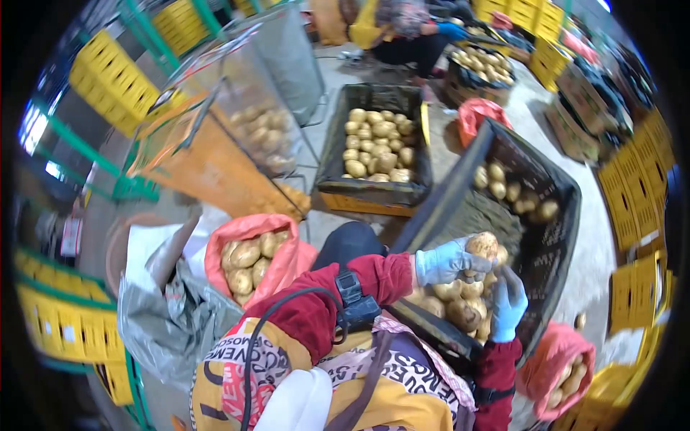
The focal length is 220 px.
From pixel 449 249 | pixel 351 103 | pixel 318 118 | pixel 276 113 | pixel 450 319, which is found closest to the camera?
pixel 449 249

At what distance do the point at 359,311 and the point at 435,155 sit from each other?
3.014 ft

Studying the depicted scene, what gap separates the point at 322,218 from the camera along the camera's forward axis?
0.965 meters

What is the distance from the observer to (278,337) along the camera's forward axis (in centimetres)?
20.2

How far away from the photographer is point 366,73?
1.257 m

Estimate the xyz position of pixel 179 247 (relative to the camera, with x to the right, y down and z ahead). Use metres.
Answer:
(-0.584, 0.090, 0.610)

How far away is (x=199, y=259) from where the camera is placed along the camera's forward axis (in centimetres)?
68.4

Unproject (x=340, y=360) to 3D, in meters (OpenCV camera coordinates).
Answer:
(-0.006, 0.174, 0.238)

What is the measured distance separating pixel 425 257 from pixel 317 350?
0.718 ft

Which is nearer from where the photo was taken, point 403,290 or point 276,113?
point 403,290

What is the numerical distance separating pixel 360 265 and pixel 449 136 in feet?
3.149

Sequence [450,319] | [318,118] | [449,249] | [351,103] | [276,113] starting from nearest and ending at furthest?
[449,249], [450,319], [276,113], [351,103], [318,118]

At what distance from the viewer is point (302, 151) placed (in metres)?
1.058

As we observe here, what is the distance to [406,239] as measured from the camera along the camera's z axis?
1.502 feet

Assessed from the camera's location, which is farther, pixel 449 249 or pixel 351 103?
pixel 351 103

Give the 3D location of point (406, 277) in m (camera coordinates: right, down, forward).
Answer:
(0.096, 0.088, 0.335)

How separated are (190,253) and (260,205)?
1.260ft

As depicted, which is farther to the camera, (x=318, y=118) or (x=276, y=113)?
(x=318, y=118)

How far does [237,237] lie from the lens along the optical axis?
60.0 cm

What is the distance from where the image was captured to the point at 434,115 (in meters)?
1.052

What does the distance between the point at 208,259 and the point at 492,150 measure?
93.8cm

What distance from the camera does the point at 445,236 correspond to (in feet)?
1.988

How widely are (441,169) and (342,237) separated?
70.6 centimetres
